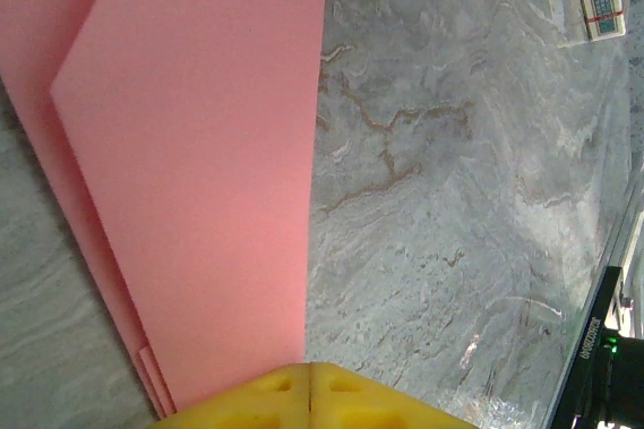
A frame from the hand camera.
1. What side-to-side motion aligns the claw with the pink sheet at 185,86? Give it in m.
0.020 m left, more or less.
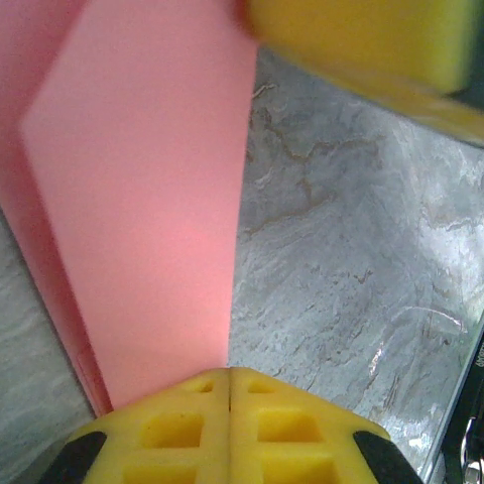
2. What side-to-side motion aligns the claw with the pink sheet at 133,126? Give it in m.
0.018 m left, more or less.
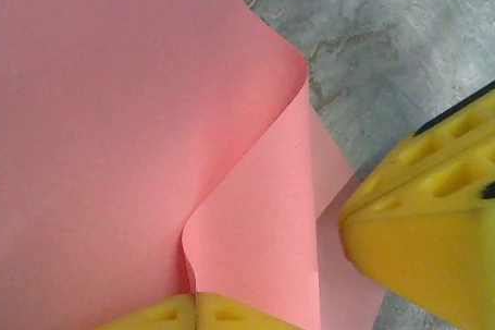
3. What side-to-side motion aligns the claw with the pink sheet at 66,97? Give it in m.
0.025 m left, more or less.
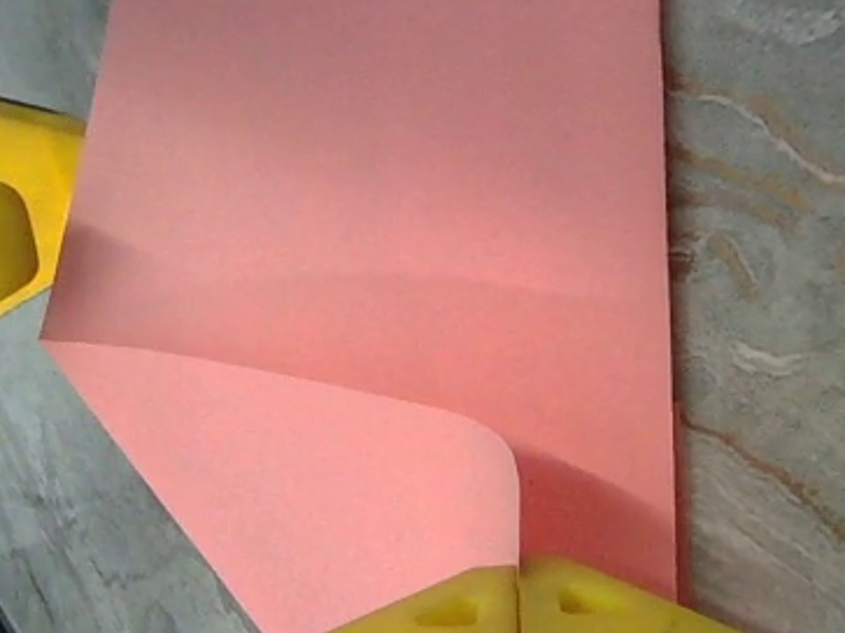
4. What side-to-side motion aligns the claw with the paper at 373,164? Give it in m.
0.021 m left, more or less.
